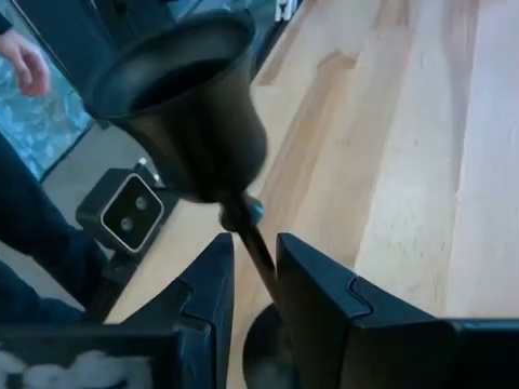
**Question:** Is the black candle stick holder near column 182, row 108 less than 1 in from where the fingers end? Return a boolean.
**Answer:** False

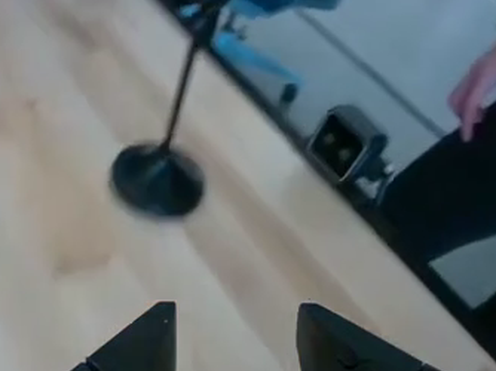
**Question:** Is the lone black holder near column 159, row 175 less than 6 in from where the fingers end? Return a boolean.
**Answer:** False

